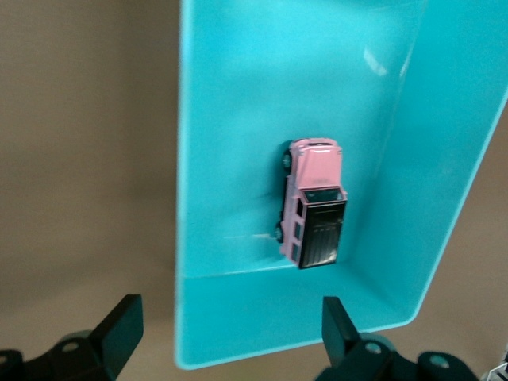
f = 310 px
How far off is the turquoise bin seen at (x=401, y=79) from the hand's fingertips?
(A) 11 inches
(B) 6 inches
A

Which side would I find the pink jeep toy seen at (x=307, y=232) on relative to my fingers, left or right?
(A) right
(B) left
A

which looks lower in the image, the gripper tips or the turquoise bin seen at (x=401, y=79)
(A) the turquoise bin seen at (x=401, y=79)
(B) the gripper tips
B

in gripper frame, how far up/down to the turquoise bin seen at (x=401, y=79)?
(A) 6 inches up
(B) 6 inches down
A

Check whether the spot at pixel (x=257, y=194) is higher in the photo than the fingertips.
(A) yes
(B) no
A

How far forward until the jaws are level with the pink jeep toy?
5 inches

